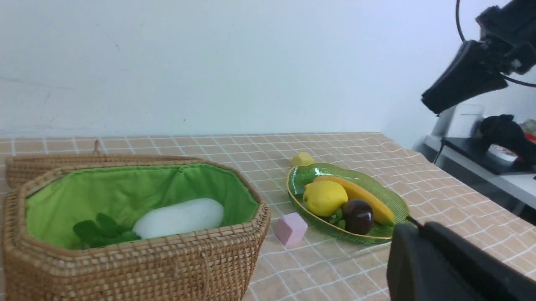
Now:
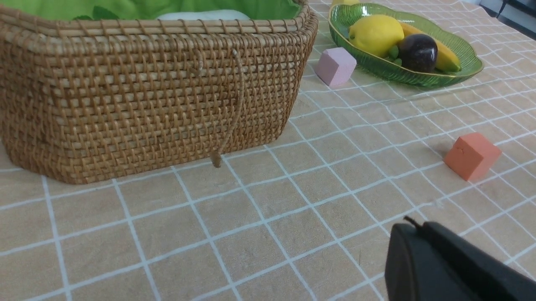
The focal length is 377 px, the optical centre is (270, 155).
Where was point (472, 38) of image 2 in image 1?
[410, 187]
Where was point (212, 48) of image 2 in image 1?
[186, 254]
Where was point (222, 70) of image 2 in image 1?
[193, 267]
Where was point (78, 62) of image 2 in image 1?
[85, 279]
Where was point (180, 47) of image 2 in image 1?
[162, 257]
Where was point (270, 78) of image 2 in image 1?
[231, 266]
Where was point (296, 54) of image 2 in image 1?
[251, 247]
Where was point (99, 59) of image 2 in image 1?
[100, 275]
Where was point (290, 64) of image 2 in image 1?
[247, 254]
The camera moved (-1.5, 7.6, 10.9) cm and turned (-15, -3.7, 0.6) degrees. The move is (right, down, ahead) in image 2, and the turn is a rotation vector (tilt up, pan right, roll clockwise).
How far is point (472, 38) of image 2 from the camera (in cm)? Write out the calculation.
In image 1: (410, 187)
Lens distortion: small
Without the rotation = (410, 187) rotated by (15, 3.7, -0.6) degrees = (440, 85)
Parallax in y = 85 - 38 = 47 px
Pixels from centre = 85 - 155 = -70 px
Depth = (focal length · move down - pixels from centre · move ahead) / parallax = (377 · 7.6 - (-70) · 10.9) / 47 = (2865.2 - (-763)) / 47 = 3628.2 / 47 = 77.2 cm
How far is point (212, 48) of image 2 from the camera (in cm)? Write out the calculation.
In image 1: (186, 254)
Lens distortion: small
Without the rotation = (186, 254) rotated by (15, 3.7, -0.6) degrees = (214, 153)
Parallax in y = 153 - 48 = 105 px
Pixels from centre = 153 - 155 = -2 px
Depth = (focal length · move down - pixels from centre · move ahead) / parallax = (377 · 7.6 - (-2) · 10.9) / 105 = (2865.2 - (-21.8)) / 105 = 2887 / 105 = 27.5 cm
